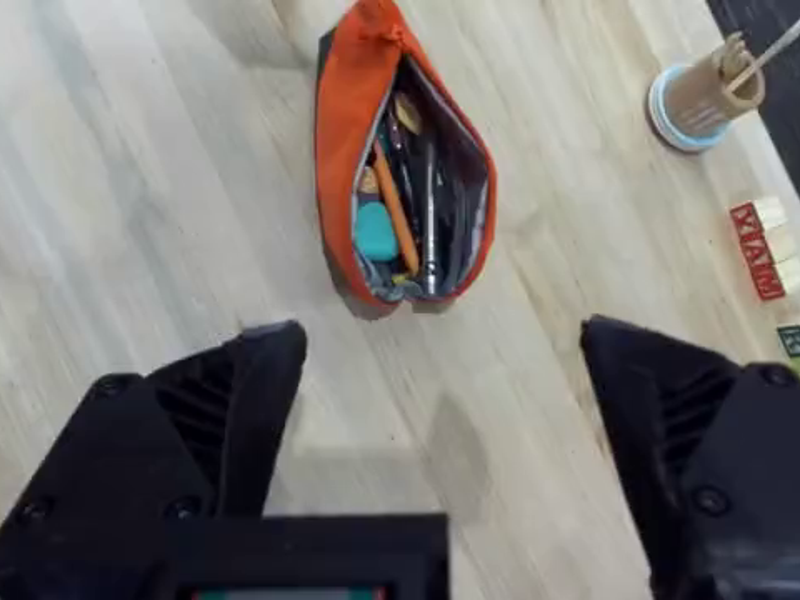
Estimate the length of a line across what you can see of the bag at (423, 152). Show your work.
Actual size ≈ 11.9 cm
Edge pixels: (315, 152), (487, 152)
Apparent size = 487 − 315 = 172 px
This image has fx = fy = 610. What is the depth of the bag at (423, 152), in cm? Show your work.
Distance from the camera = focal length × actual size ÷ apparent size = 610 × 11.9 ÷ 172 = 42.2 cm
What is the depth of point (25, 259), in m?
0.396
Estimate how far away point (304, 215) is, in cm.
45.4
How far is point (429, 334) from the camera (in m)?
0.469
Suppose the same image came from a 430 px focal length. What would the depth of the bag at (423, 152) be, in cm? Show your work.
Distance from the camera = focal length × actual size ÷ apparent size = 430 × 11.9 ÷ 172 = 29.8 cm
